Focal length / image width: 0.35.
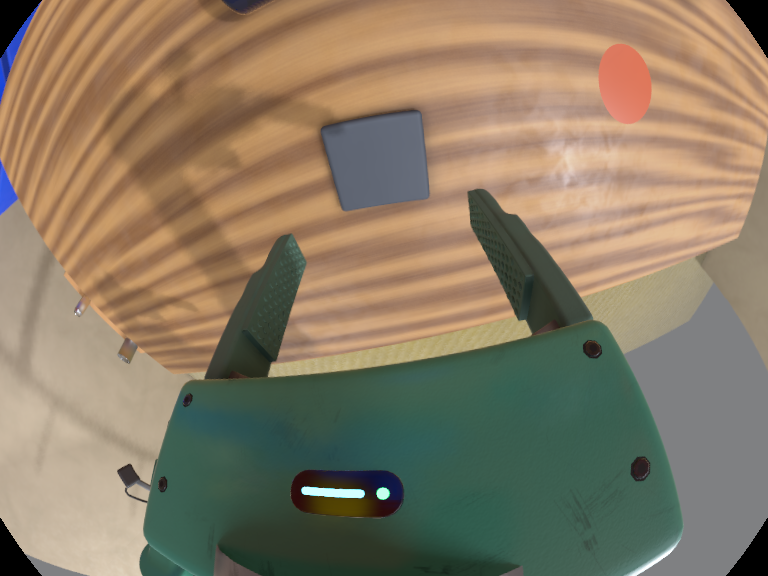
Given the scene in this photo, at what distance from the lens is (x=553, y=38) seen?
0.14 meters

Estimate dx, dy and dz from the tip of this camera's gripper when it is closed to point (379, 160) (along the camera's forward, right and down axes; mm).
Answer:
(87, -2, -84)

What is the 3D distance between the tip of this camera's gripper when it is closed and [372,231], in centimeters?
15.7

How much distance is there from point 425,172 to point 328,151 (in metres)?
0.09

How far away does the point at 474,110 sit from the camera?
20.2 centimetres

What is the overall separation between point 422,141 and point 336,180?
0.09m

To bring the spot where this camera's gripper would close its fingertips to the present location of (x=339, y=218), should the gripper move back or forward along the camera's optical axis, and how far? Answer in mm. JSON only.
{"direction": "forward", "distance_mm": 140}

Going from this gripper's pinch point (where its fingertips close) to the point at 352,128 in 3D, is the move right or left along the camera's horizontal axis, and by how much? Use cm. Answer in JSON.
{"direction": "left", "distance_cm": 2.6}

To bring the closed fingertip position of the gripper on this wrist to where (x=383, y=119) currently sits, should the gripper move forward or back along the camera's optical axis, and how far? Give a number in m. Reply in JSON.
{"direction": "forward", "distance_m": 0.060}

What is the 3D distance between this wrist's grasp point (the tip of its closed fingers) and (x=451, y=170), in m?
0.15

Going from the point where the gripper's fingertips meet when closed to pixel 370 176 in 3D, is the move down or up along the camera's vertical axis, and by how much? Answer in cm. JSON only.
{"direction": "up", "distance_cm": 7.2}

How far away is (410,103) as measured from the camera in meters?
0.20

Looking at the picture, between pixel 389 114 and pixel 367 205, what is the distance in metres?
0.09

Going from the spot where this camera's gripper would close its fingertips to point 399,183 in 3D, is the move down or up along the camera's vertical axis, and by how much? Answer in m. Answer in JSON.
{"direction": "up", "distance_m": 0.067}

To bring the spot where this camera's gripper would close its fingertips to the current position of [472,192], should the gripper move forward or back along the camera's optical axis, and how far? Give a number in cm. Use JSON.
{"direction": "back", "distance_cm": 1.9}

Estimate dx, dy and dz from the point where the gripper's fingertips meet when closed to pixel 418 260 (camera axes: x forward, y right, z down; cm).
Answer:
(18.4, 4.4, 0.0)

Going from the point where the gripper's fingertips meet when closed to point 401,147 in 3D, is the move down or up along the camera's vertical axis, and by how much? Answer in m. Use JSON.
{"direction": "up", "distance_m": 0.094}

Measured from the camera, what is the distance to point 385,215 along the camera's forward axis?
0.925ft

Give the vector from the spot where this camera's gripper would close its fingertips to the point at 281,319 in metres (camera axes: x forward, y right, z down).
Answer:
(-0.028, -0.044, 0.047)

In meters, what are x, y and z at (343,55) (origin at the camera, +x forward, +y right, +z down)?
(0.166, -0.034, -0.196)
